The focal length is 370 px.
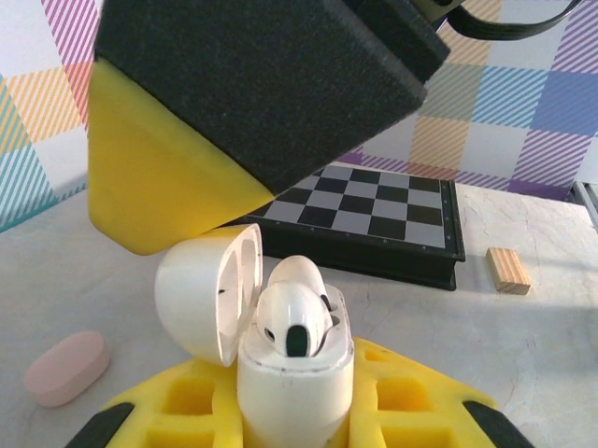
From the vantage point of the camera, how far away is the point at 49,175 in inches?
21.49

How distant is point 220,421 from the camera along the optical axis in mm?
56

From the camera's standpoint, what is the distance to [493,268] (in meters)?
0.398

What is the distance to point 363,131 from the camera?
0.204ft

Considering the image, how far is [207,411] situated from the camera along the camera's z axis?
0.069 metres

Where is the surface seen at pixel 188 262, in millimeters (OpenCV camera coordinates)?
(-18, 6, 63)

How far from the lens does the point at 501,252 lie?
413 mm

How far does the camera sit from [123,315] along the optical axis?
35.4 cm

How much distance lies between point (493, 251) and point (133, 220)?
1.410 feet

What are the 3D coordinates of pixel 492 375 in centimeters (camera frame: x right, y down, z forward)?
(16.4, 12.4, 30.0)

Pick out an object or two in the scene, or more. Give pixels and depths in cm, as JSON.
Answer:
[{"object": "pink pebble-like case", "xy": [65, 367], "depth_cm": 27.9}, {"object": "lid", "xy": [201, 294], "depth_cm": 5.9}, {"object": "white charging case", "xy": [294, 383], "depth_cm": 5.4}]

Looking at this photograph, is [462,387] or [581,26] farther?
[581,26]

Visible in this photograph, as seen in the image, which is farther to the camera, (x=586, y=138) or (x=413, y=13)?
(x=586, y=138)

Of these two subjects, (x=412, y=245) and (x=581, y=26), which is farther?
(x=581, y=26)

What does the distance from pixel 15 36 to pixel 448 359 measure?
2.071ft

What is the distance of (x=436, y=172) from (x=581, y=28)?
0.913ft

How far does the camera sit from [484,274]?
0.403 metres

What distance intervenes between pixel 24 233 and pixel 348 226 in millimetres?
413
